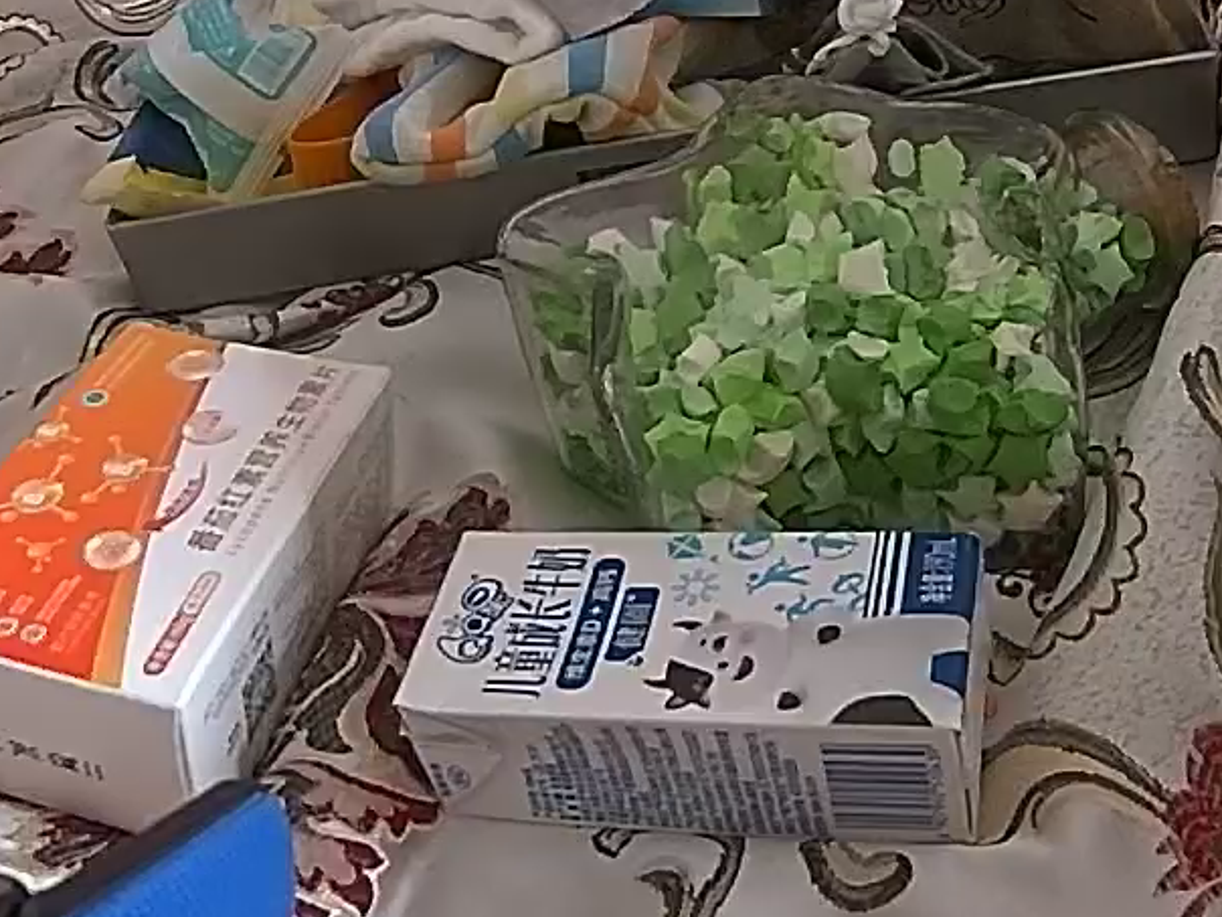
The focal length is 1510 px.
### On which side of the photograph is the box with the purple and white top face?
Left side; it is orange and white

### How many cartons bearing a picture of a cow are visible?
One carton

### Now determine: the small milk carton at column 717, row 681 or the grey tray at column 272, row 245, which is farther from the camera?
The grey tray is deeper.

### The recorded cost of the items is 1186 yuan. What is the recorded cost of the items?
The recorded cost of the items is 1186 yuan.

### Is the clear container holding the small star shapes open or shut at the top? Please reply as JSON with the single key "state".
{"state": "open"}

### Could a parallel gripper set to 9 centimeters close around the small milk carton at column 717, row 681?
Yes

